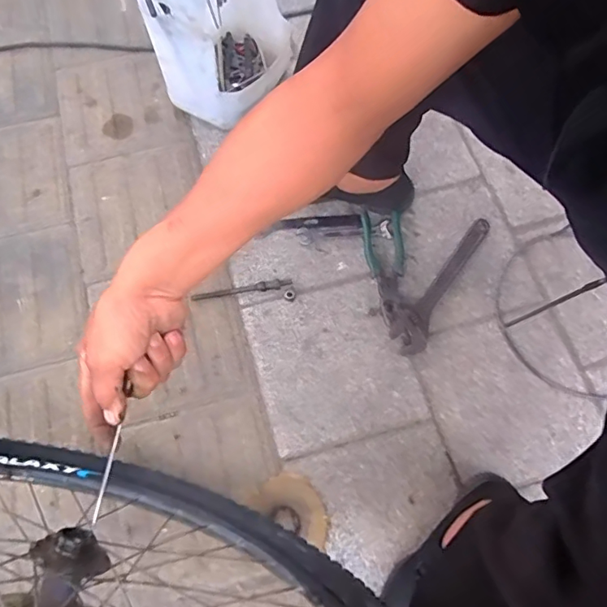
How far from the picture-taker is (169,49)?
2.627 ft

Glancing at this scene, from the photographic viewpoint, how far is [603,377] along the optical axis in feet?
2.779

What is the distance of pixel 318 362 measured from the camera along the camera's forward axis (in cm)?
83.9

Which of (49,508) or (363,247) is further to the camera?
(363,247)

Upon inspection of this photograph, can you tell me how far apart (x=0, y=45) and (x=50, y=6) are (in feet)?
0.473

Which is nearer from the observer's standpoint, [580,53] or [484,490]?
[580,53]

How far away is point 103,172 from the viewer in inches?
36.11

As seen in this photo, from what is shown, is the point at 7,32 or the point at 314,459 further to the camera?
the point at 7,32

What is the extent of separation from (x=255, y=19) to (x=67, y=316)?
64.4 centimetres

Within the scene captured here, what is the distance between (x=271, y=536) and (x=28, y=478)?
0.322 m

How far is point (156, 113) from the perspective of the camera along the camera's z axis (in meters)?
0.959

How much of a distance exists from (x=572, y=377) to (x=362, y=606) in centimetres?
50.7

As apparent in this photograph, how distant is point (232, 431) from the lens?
2.627ft

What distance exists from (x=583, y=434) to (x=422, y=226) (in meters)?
0.404

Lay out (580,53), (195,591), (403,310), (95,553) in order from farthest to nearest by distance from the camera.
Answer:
(403,310) > (195,591) > (95,553) > (580,53)

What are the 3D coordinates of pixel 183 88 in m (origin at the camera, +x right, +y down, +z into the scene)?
(-0.218, -0.389, 0.876)

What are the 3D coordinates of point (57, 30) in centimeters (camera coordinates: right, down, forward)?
(-52.9, -58.7, 100.8)

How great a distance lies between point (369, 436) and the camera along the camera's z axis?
0.807 metres

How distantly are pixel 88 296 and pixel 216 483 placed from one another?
0.373 metres

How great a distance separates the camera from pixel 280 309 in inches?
33.85

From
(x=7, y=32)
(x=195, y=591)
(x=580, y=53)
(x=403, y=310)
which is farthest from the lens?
(x=7, y=32)

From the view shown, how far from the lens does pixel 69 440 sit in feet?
2.573

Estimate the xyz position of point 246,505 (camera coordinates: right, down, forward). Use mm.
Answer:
(-85, 289, 765)
